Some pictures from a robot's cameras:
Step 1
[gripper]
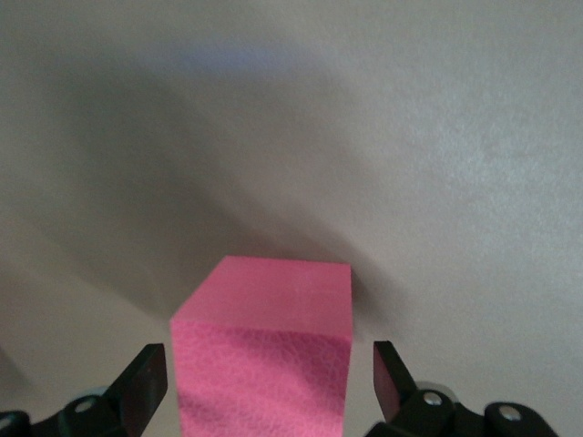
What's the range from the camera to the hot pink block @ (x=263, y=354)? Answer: It's 0.12 meters away.
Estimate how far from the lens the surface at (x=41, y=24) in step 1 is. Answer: Looks like 0.15 meters.
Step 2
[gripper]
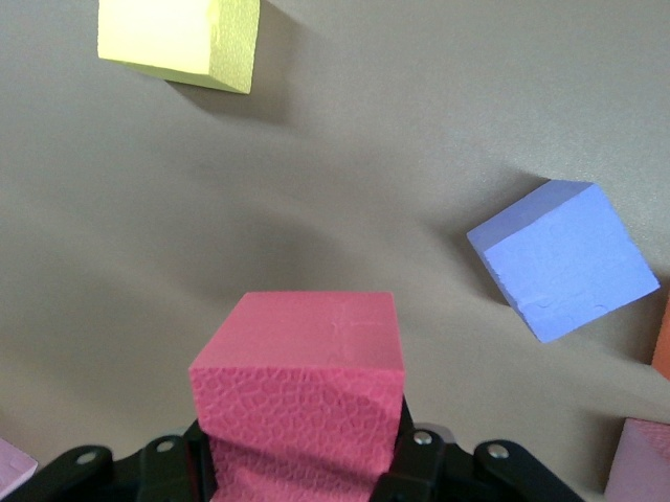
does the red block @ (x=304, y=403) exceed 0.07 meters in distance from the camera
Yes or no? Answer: yes
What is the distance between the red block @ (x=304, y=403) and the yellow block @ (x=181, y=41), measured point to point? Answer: I get 0.19 meters.
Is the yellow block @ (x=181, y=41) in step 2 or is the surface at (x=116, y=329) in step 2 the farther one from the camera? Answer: The surface at (x=116, y=329) in step 2 is further.
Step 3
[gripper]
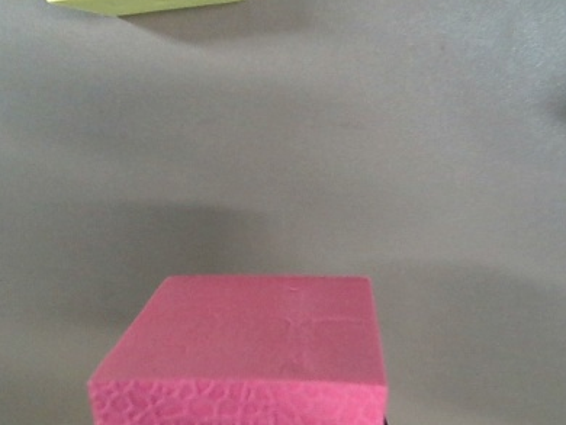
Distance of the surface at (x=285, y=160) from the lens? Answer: Roughly 0.27 meters.
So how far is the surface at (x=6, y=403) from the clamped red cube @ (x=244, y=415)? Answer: About 0.26 meters apart.
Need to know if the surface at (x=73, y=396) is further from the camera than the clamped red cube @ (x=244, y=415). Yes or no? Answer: yes
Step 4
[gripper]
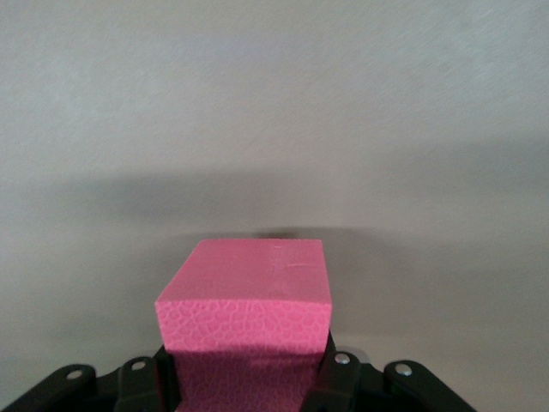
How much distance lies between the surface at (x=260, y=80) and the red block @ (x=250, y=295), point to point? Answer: Around 0.13 meters, point to point.
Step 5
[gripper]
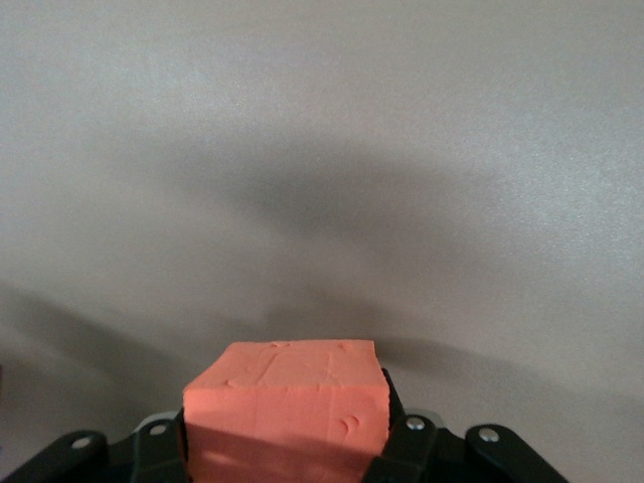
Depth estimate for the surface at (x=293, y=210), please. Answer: That's 0.21 meters.
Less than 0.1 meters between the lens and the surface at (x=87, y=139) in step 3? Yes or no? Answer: no
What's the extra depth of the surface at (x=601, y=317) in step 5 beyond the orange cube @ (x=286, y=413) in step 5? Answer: 0.06 meters farther.
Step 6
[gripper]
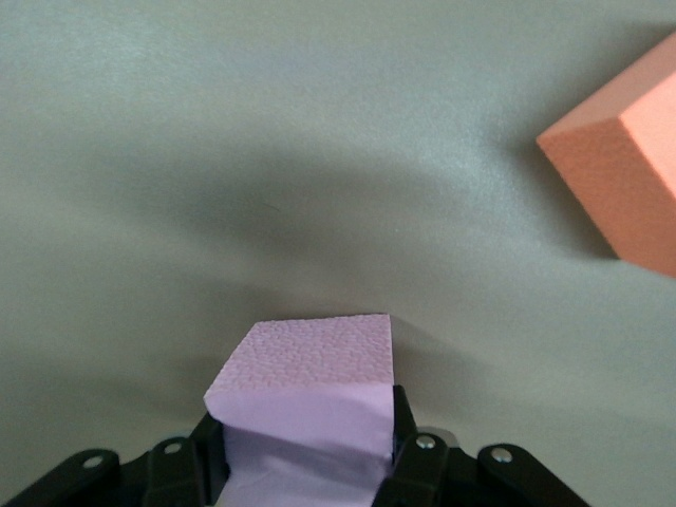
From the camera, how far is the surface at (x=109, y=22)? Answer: Depth: 0.16 meters.
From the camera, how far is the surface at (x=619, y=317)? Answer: It's about 0.16 meters away.
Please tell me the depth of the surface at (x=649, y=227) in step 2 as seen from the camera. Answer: About 0.24 meters.
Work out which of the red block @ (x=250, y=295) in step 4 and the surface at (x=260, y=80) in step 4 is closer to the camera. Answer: the red block @ (x=250, y=295) in step 4
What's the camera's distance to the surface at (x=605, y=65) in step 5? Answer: Around 0.16 meters.
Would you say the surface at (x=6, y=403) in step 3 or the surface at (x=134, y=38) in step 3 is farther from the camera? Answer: Farther: the surface at (x=6, y=403) in step 3
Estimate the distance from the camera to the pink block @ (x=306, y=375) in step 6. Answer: The depth is 0.13 meters.
